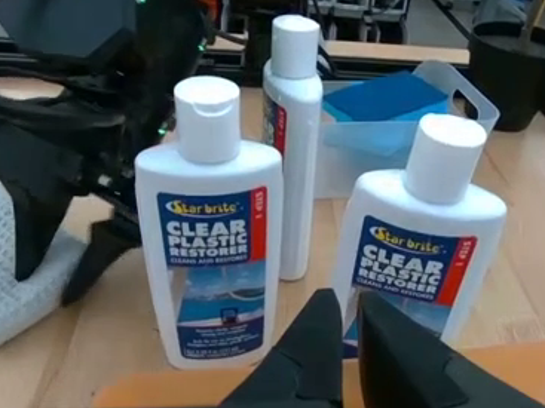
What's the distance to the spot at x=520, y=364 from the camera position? 234 millimetres
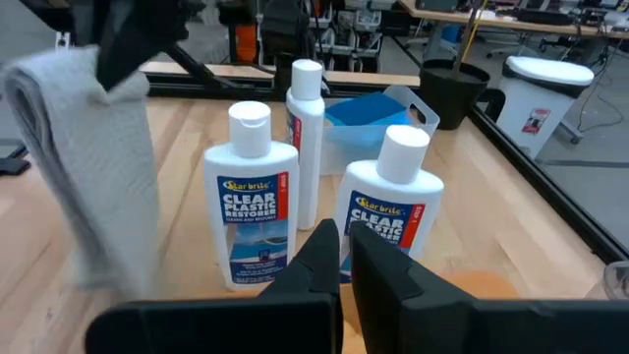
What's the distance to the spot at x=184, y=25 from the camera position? 241 millimetres
